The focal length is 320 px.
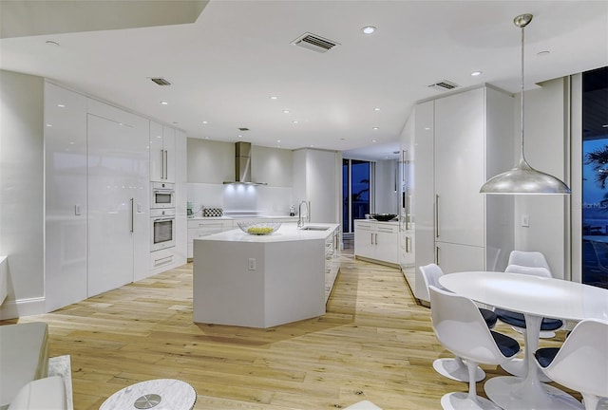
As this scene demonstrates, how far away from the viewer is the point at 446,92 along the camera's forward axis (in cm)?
374

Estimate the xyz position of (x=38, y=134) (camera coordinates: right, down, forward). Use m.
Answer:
(-2.94, -0.78, 3.53)

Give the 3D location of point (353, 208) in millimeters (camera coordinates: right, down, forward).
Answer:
(1632, 109, 10430)

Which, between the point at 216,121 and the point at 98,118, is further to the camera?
the point at 216,121

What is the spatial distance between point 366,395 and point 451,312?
812mm

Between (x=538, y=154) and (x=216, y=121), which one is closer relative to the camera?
(x=538, y=154)

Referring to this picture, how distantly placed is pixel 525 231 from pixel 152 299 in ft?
15.3

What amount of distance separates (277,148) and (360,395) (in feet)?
20.9

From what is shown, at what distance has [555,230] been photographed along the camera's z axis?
11.5ft

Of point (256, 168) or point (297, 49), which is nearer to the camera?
point (297, 49)

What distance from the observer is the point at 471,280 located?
8.04 feet

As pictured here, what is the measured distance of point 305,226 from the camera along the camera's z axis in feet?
16.2

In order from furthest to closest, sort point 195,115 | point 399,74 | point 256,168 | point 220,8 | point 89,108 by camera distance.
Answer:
1. point 256,168
2. point 195,115
3. point 89,108
4. point 399,74
5. point 220,8

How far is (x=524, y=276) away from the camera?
8.36 ft

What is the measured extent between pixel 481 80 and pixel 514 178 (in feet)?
5.78

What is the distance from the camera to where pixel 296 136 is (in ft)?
21.0

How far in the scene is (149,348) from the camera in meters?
2.80

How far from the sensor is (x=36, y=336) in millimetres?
1763

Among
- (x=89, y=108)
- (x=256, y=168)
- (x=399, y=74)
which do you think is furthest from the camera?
(x=256, y=168)

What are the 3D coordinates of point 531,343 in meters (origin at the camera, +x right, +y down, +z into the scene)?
(1.55, 0.94, 2.17)

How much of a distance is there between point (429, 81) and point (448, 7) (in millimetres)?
1336

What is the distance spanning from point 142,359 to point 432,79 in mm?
3795

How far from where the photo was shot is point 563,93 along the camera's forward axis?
135 inches
